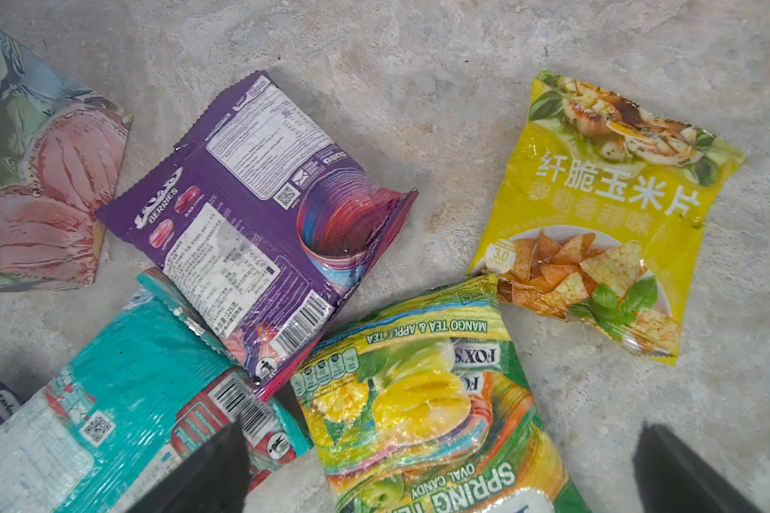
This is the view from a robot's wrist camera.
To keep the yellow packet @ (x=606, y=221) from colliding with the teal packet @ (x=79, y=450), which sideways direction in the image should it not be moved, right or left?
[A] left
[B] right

A

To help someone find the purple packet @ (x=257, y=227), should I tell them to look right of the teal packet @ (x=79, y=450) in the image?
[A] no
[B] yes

B

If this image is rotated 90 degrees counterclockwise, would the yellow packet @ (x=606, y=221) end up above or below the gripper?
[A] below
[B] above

B

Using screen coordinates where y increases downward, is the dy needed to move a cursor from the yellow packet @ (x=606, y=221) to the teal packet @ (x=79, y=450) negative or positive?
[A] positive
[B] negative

A

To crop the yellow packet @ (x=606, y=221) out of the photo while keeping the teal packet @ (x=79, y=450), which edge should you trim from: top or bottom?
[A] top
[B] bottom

A

